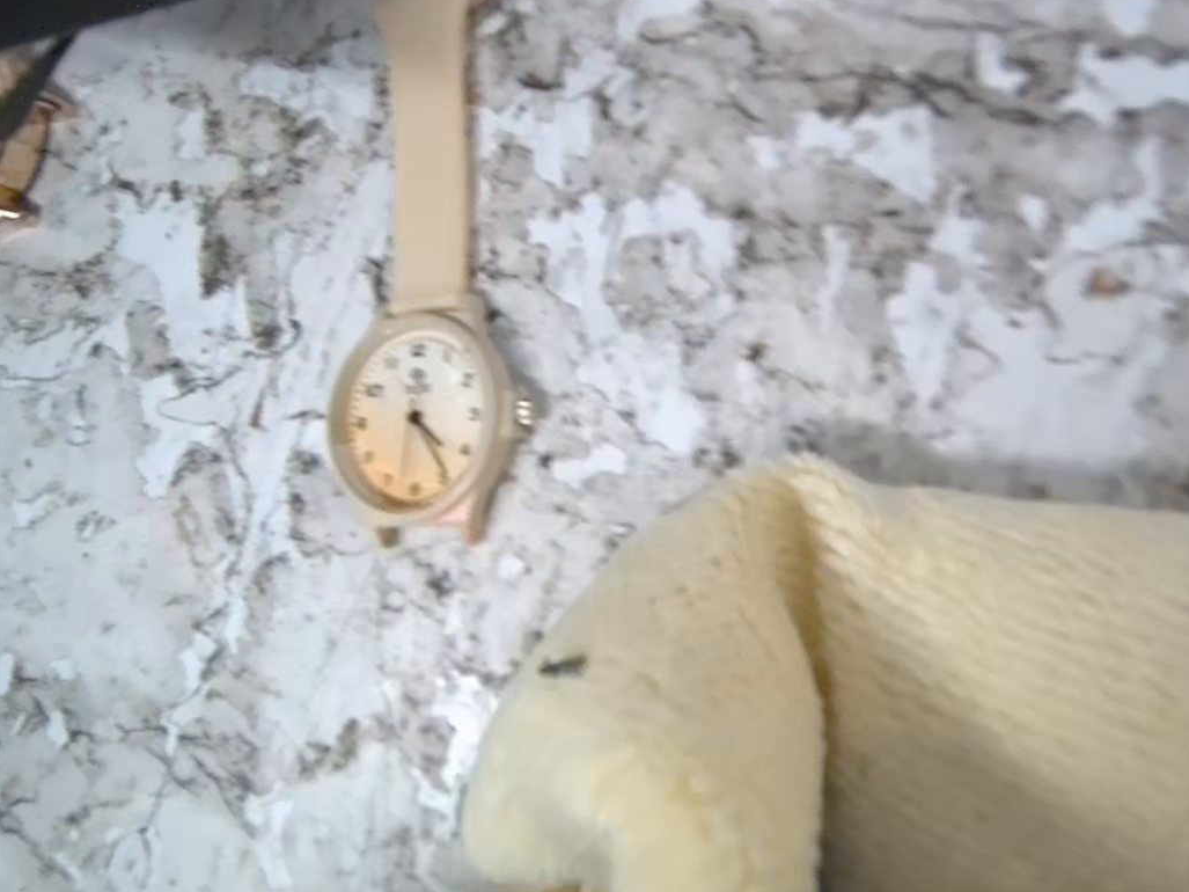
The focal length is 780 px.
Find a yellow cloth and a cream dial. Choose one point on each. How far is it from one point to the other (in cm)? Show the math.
Yellow cloth: at (1145, 760), depth ≈ 7.8 cm
Cream dial: at (412, 426), depth ≈ 12.6 cm
Gap in the image plane ≈ 9.6 cm
Depth gap = 12.6 - 7.8 = 4.8 cm
Straight-line distance = sqrt(gap in the image plane^2 + depth gap^2) = sqrt(9.6^2 + 4.8^2) = 10.7 cm
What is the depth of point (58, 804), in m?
0.14
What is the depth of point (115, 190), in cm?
15.5
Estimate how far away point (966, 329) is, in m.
0.11
